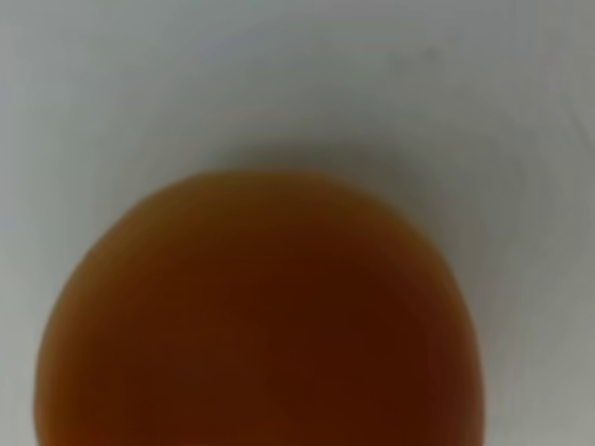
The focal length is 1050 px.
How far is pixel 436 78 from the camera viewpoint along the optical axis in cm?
18.5

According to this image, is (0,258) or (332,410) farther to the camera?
(0,258)

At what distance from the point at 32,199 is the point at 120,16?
0.036 meters

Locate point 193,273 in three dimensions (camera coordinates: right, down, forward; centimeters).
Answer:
(-1.4, 0.7, 14.5)

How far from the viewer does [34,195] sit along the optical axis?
0.605 feet

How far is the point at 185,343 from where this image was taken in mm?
142

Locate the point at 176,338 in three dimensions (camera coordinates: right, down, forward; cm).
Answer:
(-1.6, 1.6, 14.3)

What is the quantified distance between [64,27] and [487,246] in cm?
8.4

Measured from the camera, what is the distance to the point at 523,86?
0.613 ft

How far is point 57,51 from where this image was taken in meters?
0.180

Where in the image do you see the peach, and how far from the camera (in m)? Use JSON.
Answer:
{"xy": [258, 385], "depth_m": 0.141}

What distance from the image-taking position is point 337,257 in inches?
5.85

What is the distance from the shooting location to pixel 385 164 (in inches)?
7.37

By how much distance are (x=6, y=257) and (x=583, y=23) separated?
10.8 cm

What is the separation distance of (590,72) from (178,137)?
2.82 inches

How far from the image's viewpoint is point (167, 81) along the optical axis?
7.18 inches
